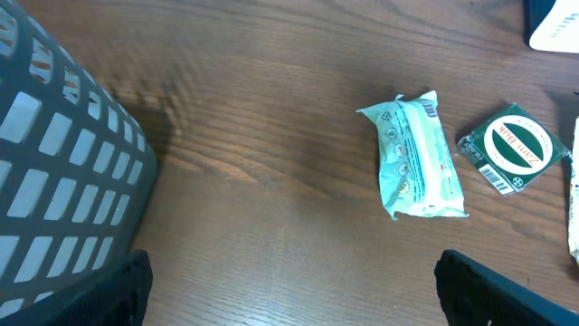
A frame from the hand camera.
How far in front of the end effector tip, along its axis, is the pale green packet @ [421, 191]?
Approx. 14.1 cm
The pale green packet is on the left or the right of the end effector?
Right
Am I, at my fingertips, closer than 50 cm to the small green box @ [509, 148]?
Yes
